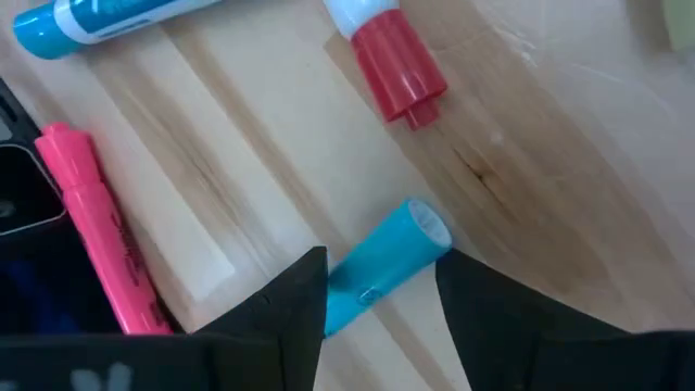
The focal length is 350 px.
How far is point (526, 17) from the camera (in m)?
0.082
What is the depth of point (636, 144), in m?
0.081
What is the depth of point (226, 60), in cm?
11.7
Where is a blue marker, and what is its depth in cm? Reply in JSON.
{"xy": [408, 240], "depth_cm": 9.5}
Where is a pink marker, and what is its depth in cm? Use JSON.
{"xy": [63, 144], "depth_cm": 14.3}
